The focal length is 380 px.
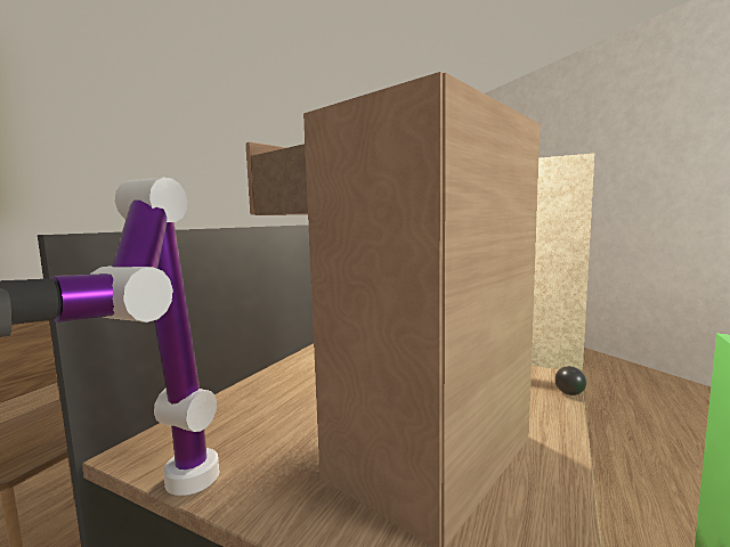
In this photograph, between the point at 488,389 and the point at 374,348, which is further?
the point at 488,389

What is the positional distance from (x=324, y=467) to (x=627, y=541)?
1389 mm

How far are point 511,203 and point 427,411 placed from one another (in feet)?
1.082

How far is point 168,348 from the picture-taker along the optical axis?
57.2cm

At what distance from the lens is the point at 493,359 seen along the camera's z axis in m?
0.569

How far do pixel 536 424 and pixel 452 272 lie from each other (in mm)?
509

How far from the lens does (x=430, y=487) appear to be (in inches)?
19.09

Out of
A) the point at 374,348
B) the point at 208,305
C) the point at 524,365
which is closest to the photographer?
the point at 374,348

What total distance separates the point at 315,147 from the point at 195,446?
0.499m

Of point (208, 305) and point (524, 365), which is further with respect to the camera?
point (208, 305)

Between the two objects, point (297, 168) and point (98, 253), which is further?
point (98, 253)

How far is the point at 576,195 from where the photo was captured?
1.068m

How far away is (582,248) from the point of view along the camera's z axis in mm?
1080

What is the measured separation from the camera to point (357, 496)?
577 millimetres

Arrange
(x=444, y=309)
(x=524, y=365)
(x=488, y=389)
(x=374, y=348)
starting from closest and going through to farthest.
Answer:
(x=444, y=309)
(x=374, y=348)
(x=488, y=389)
(x=524, y=365)

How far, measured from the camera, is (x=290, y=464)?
2.200 ft

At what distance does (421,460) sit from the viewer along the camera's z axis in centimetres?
48.9

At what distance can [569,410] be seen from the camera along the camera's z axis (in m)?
0.830

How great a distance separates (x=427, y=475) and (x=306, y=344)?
0.853 meters

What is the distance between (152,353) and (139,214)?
16.34 inches

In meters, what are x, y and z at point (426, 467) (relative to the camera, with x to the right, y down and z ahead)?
(0.077, 0.246, 0.486)

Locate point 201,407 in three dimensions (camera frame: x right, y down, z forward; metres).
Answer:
(-0.257, 0.210, 0.603)

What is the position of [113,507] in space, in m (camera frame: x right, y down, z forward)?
(-0.485, 0.452, 0.742)
